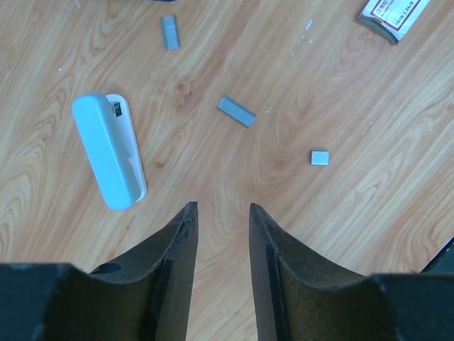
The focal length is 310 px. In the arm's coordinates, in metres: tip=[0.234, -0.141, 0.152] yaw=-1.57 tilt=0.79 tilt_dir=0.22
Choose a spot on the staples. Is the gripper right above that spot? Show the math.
Staples: pixel (237, 112)
Where the gripper would land: (254, 174)
Offset right in the picture ≈ -0.017 m
Offset up in the picture ≈ 0.056 m
Picture right, in the arm's axes = (cos(yaw), sin(yaw)) = (cos(-1.57), sin(-1.57)) = (0.001, -1.000)
Picture up, in the arm's axes = (-sin(yaw), cos(yaw)) = (1.000, 0.001)
Move = offset right × picture right + offset up × picture up = -0.017 × (0.001, -1.000) + 0.056 × (1.000, 0.001) = (0.056, 0.017) m
Goal = tip + move = (0.234, -0.141) + (0.056, 0.017) = (0.290, -0.124) m
Length of the move = √(0.056² + 0.017²) = 0.059 m
Lined up (within 0.02 m)? 0.059 ≥ 0.02, so no
